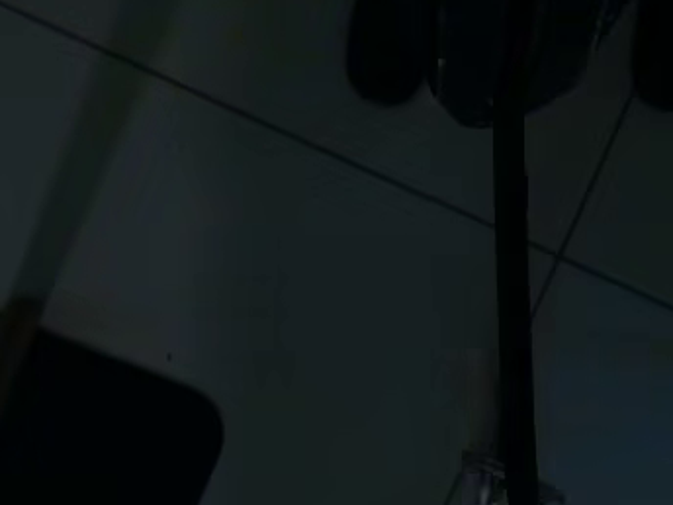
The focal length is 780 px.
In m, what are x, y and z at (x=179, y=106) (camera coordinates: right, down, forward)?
(-0.135, -0.127, 0.686)

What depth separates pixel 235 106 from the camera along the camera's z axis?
2.246 feet

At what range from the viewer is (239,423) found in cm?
72.2

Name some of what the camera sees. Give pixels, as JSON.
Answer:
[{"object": "keys", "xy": [486, 478]}, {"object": "thin dark strap", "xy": [505, 308]}]

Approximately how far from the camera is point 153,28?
0.682 metres

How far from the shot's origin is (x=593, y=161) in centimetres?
68.0

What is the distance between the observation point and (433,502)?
727 mm

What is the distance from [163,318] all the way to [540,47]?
65.8 centimetres

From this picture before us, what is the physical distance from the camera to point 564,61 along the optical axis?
8.3 centimetres

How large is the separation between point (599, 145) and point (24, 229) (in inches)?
20.21

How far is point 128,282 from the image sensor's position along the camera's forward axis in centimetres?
70.5

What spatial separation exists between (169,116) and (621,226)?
0.416 metres

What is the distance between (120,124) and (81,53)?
69 millimetres

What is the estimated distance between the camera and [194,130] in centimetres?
68.8

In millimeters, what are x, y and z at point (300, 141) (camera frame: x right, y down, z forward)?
(-30, -98, 684)
